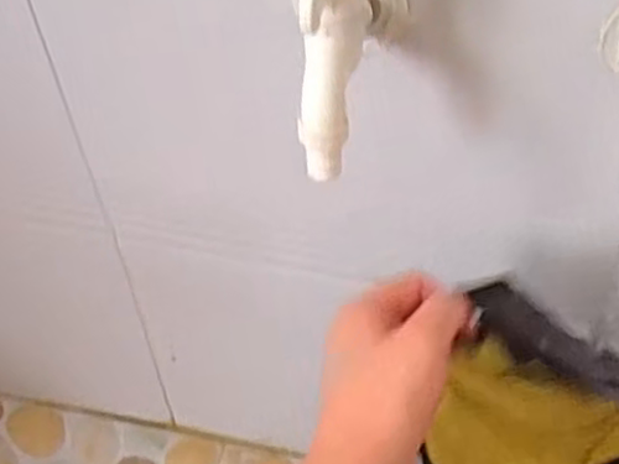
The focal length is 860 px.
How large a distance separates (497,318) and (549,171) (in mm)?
96

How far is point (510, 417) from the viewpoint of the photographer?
1.581 feet

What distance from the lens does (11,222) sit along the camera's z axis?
101.1 cm

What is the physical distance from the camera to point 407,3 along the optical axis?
40.4 centimetres

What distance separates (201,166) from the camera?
59.4cm

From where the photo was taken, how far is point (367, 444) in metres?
0.370

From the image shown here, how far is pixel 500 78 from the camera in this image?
0.430m

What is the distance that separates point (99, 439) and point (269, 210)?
1.232 feet

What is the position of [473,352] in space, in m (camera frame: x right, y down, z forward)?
(0.086, 0.062, 0.445)

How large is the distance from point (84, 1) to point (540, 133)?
26.5cm

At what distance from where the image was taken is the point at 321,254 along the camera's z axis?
1.996 ft

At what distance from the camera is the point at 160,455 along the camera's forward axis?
0.839 meters

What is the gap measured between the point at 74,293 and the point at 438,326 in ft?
2.421

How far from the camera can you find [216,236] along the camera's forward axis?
25.18 inches

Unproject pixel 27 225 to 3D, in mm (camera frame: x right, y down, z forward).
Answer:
(-325, -8, 1019)

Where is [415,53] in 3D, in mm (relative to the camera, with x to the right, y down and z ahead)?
(54, -89, 425)
